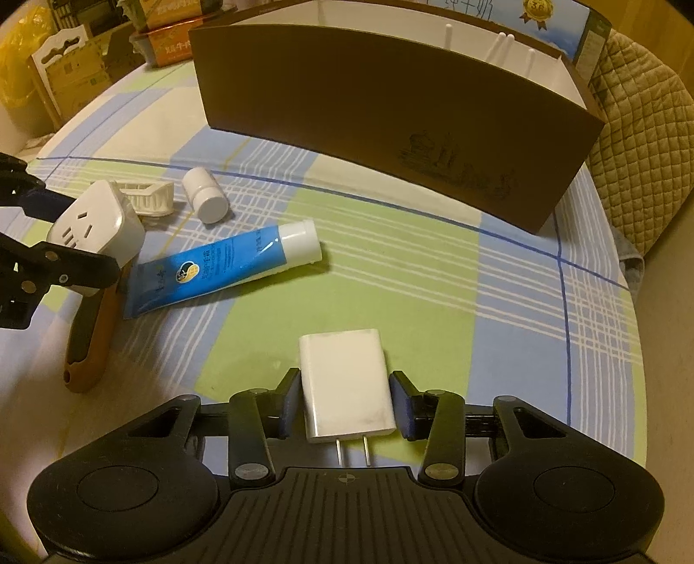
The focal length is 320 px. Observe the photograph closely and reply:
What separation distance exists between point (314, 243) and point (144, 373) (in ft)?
0.39

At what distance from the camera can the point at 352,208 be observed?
0.694ft

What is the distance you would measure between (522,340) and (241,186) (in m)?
0.21

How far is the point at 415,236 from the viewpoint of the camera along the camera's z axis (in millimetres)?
203

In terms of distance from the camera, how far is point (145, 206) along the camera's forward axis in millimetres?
187

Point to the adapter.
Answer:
(93, 221)

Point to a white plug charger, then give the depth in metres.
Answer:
[347, 385], 0.120 metres

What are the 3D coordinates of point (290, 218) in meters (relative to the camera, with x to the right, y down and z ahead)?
(-0.036, -0.053, 0.205)

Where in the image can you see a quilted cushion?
[641,152]

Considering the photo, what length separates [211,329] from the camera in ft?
0.54

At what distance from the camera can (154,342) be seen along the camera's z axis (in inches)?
6.21

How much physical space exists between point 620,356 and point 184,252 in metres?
0.30

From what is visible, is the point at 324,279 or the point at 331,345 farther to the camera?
the point at 324,279

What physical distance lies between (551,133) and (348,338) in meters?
0.16

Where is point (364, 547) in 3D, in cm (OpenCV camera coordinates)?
(0.3, 3.8, 3.9)

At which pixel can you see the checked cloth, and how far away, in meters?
[433,269], 0.193 meters

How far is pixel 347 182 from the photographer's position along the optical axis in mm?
224

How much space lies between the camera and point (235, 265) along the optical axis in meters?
0.17

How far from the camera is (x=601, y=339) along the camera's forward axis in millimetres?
172

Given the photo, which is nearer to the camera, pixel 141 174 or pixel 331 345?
pixel 331 345

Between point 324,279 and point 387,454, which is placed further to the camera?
point 324,279
